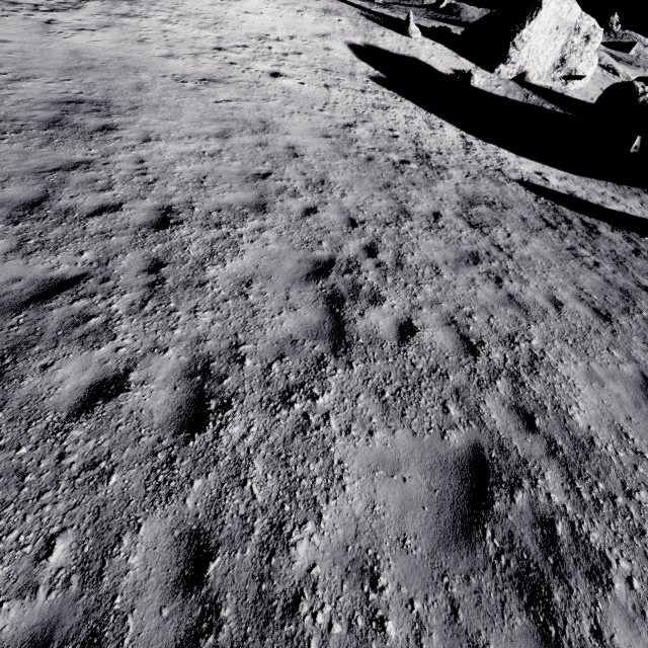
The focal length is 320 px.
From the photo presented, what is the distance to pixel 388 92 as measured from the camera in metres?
21.5

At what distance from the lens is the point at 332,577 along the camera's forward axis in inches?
105

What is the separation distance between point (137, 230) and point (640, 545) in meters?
7.98

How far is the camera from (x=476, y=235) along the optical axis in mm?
9039

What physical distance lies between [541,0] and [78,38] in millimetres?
36608

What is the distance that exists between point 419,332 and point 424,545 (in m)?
3.02

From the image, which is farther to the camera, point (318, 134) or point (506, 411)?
point (318, 134)

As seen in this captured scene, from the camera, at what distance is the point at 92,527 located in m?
2.64

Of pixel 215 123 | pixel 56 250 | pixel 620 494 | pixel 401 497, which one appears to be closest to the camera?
pixel 401 497

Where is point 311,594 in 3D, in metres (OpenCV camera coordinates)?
(-0.10, 2.14, 2.55)

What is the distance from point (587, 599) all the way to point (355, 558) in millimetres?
2107

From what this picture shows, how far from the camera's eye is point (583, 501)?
140 inches

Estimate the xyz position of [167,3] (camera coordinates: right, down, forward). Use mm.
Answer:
(-8864, -18159, 18359)

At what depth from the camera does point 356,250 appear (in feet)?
22.4

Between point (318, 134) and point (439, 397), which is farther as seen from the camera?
point (318, 134)

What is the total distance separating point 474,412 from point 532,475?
880mm

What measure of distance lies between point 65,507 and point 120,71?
14610 millimetres

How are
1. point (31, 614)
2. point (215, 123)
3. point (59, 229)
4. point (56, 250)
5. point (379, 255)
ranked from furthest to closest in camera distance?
point (215, 123) → point (379, 255) → point (59, 229) → point (56, 250) → point (31, 614)

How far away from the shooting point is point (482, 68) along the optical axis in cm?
3178

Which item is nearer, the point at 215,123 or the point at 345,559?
the point at 345,559

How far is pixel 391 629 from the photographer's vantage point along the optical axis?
2496mm

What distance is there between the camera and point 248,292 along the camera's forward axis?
16.9 ft

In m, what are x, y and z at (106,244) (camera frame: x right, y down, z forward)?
(-3.55, -1.30, 5.29)
